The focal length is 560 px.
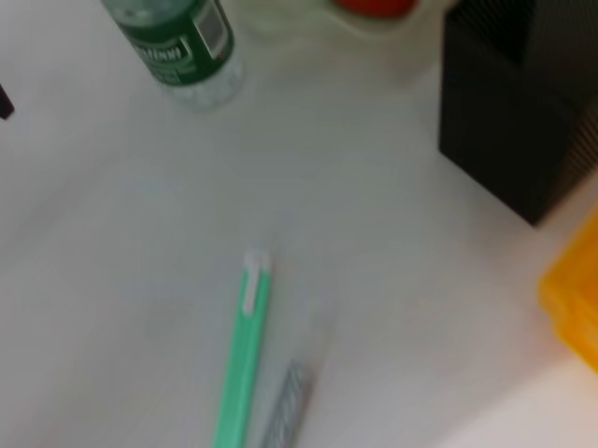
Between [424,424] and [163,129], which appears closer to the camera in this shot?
[424,424]

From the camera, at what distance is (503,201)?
31.1 centimetres

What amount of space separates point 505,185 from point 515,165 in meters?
0.022

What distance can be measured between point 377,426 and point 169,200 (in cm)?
18.1

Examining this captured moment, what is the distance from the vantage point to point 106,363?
32.1 centimetres

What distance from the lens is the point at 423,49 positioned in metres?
0.362

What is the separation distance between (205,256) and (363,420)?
0.129 meters

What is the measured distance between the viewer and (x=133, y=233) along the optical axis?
0.349m

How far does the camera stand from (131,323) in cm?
32.6

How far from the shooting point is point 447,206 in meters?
0.320

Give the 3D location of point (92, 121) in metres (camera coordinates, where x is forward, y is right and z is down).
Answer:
(0.388, -0.144, -0.071)

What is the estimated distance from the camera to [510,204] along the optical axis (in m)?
0.308

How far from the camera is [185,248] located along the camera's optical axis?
0.339m

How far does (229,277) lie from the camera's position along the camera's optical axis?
0.326m

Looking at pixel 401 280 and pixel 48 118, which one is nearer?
pixel 401 280

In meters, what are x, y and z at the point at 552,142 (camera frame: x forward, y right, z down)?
(0.244, 0.105, -0.035)

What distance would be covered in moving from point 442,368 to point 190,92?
0.222m

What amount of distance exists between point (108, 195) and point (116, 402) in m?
0.129

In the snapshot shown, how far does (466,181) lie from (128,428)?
0.230 m

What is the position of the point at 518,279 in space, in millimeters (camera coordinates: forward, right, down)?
(298, 111, 28)
